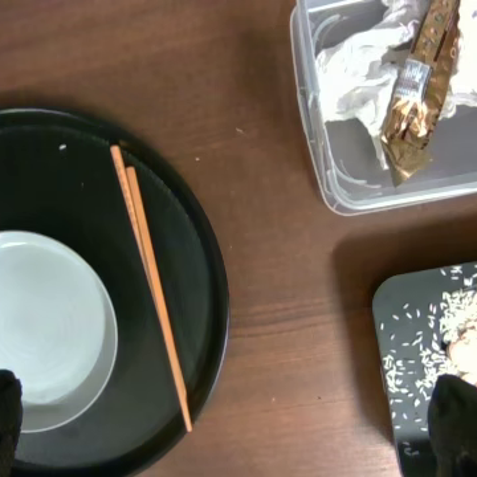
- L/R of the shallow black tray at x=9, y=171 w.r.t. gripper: left
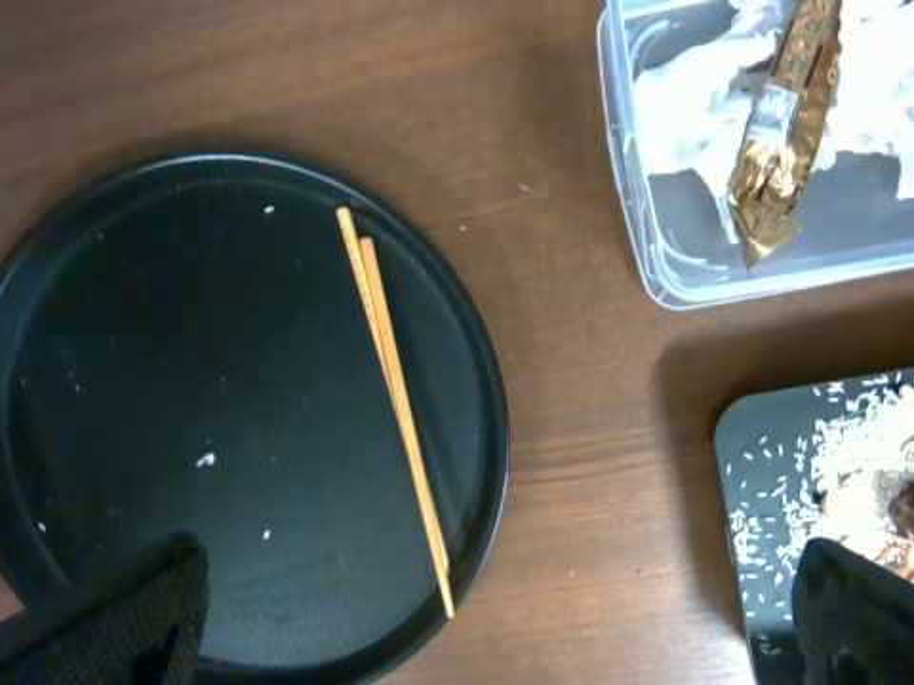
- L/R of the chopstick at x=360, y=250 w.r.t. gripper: left
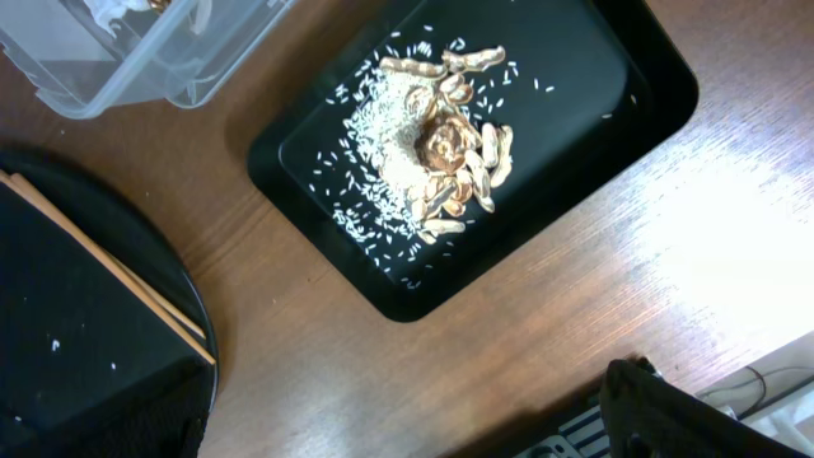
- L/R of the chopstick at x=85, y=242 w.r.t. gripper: left
